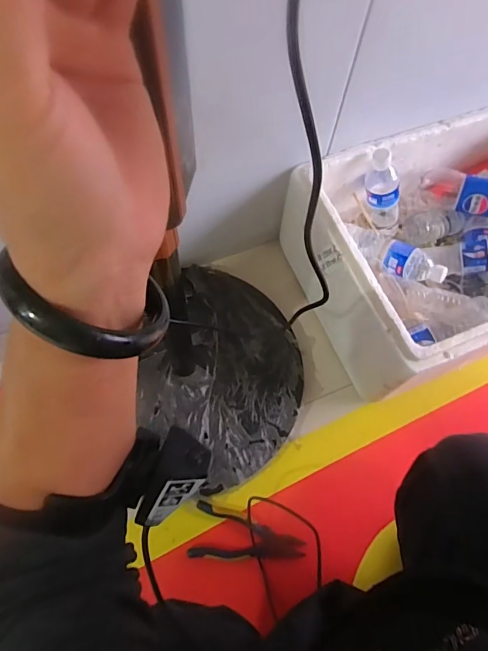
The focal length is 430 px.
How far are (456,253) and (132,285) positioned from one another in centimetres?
83.7

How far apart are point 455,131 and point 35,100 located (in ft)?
3.090

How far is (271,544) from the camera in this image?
0.722m

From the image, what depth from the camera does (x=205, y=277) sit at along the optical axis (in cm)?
90.3

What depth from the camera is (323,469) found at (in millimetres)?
800

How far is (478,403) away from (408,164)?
0.499 meters

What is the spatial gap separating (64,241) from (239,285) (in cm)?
77.5

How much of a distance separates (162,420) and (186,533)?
0.211 m

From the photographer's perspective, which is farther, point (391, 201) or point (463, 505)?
point (391, 201)

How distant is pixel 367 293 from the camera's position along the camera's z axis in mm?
665

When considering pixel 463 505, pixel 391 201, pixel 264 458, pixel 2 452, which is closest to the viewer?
pixel 2 452

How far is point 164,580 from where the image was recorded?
0.673 metres

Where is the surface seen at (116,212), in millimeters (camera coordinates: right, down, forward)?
(-41, -36, 139)

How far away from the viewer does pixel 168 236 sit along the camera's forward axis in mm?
405

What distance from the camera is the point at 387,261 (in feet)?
2.757

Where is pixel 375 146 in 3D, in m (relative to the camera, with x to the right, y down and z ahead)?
(0.244, -0.331, 0.795)

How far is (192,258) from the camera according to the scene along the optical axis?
3.023ft

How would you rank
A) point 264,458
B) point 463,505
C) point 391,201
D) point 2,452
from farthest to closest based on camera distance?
point 391,201 > point 264,458 > point 463,505 > point 2,452

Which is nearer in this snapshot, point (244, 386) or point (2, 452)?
point (2, 452)

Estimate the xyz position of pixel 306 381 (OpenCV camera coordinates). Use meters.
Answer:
(0.127, 0.113, 0.870)

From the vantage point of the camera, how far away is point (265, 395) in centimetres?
78.9

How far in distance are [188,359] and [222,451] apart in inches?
6.66

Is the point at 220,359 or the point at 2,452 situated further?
the point at 220,359
